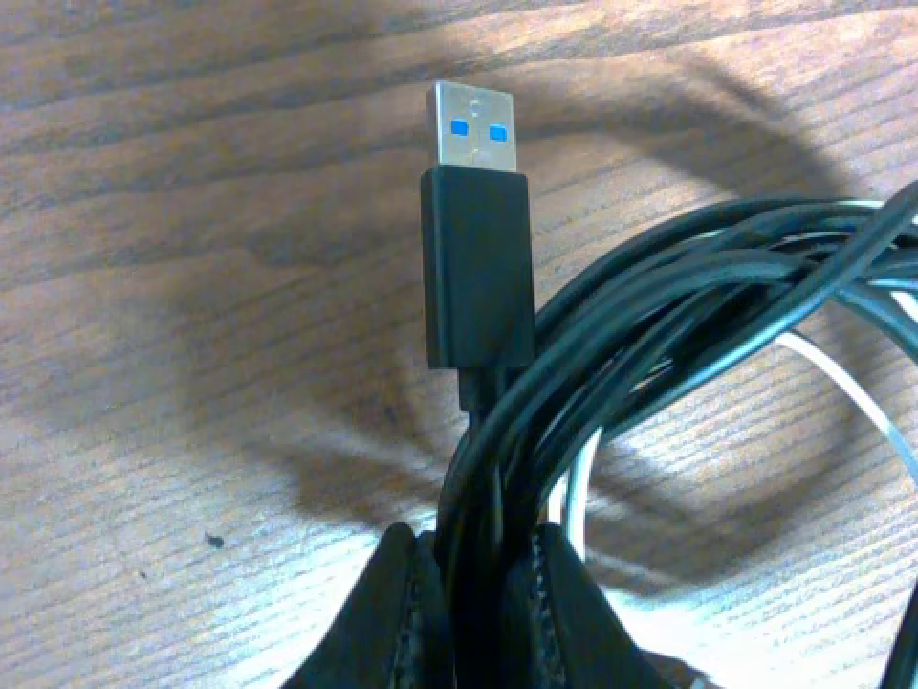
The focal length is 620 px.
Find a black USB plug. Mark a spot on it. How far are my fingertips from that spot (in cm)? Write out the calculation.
Where the fingertips would meet: at (472, 565), depth ≈ 9.5 cm
Black USB plug: at (471, 184), depth ≈ 9.5 cm
Ahead = object depth − fingertip depth = 9.5 − 9.5 = 0.0 cm
Right of the fingertips ≈ 0.0 cm
Down from the fingertips ≈ -5.8 cm
Straight-line distance = √(ahead² + right² + down²) = √(0.0² + 0.0² + (-5.8)²) = 5.8 cm
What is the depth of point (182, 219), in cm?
13.3
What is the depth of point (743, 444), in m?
0.156
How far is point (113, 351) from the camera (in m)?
0.133
